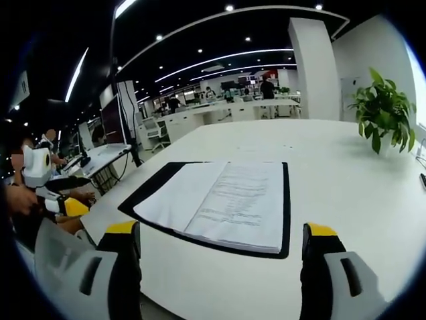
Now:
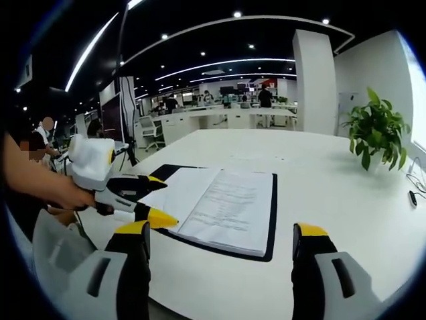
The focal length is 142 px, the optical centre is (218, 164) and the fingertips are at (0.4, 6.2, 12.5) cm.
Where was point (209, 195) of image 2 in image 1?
[216, 190]
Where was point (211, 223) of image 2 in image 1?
[220, 220]
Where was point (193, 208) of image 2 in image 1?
[201, 205]
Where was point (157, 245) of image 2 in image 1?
[163, 246]
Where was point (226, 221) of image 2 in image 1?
[236, 216]
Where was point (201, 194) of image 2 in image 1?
[209, 190]
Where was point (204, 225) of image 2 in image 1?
[213, 222]
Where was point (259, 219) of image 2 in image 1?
[272, 211]
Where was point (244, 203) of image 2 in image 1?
[255, 196]
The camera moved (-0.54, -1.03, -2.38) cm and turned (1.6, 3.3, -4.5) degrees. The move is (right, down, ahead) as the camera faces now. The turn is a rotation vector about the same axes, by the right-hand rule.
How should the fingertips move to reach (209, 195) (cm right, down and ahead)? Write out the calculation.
Match in image 1: (216, 190)
Lens distortion: small
Corrected for the turn = (216, 190) rotated by (-1.6, -3.3, 4.5) degrees = (206, 194)
Disparity in x = 206 - 209 = -3 px, too small to triangulate
Estimated depth ~ 38.1 cm
Right of the camera ~ -2.6 cm
Down from the camera ~ 8.4 cm
From the fingertips = (right, down, depth) - fingertips = (-2.6, 8.4, 38.1) - (0.4, 6.2, 12.5) = (-3.0, 2.2, 25.6) cm
If I closed now, would that point be between the fingertips? no
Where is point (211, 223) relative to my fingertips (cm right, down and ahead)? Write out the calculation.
Match in image 1: (220, 220)
Lens distortion: small
Corrected for the turn = (220, 220) rotated by (-1.6, -3.3, 4.5) degrees = (207, 224)
Disparity in x = 207 - 211 = -4 px, too small to triangulate
Estimated depth ~ 28.8 cm
Right of the camera ~ -1.6 cm
Down from the camera ~ 12.7 cm
From the fingertips = (right, down, depth) - fingertips = (-1.6, 12.7, 28.8) - (0.4, 6.2, 12.5) = (-2.0, 6.5, 16.3) cm
If I closed now, would that point be between the fingertips? no
